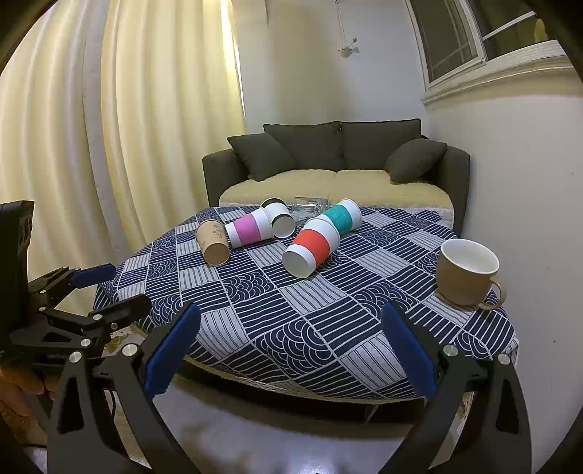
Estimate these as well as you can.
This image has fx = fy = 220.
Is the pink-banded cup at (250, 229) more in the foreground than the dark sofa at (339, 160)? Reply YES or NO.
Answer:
YES
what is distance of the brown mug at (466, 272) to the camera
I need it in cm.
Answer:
21.2 cm
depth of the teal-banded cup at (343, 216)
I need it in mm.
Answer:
451 mm
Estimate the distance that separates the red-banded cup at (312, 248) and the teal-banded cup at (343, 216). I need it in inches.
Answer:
5.7 in
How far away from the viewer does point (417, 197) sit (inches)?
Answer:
32.3 in
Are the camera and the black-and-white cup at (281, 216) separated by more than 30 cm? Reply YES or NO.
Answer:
YES
